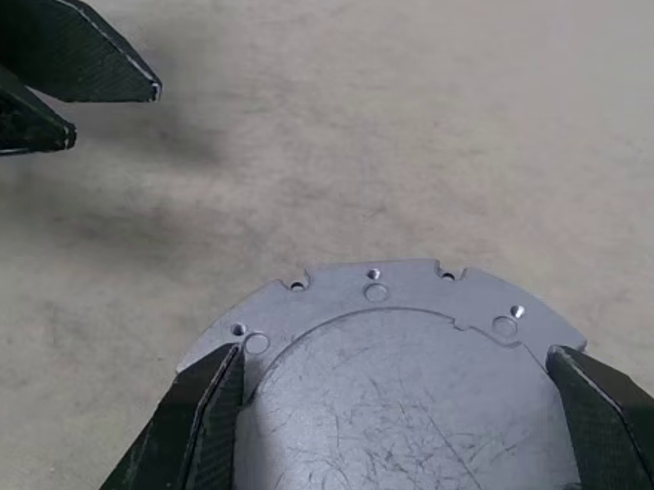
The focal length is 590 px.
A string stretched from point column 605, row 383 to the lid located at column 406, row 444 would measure 3.1 cm.
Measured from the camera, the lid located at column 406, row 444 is 9.0 cm away.
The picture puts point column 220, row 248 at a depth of 15.3 cm.
